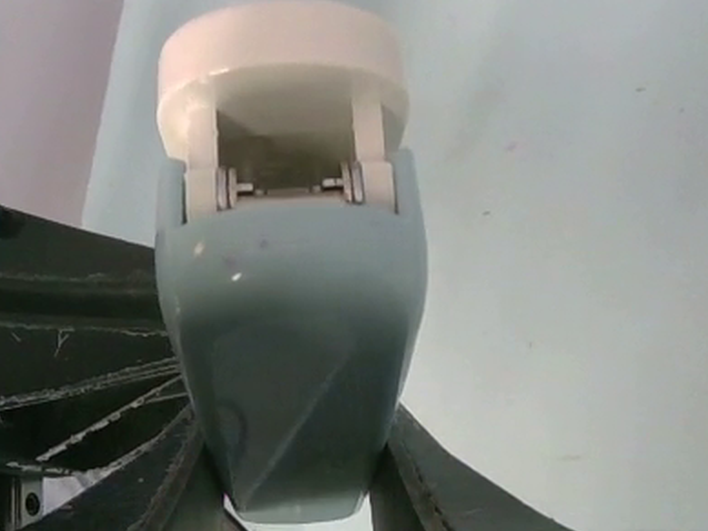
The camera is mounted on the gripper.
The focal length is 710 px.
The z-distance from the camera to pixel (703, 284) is 9.4in.
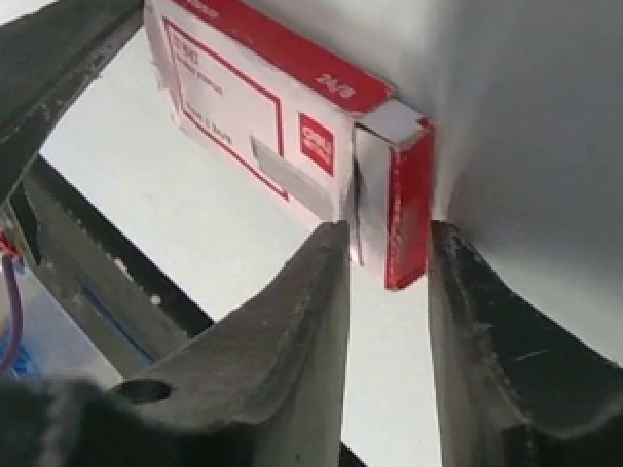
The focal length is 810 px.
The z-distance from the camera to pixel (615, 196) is 4.4in.
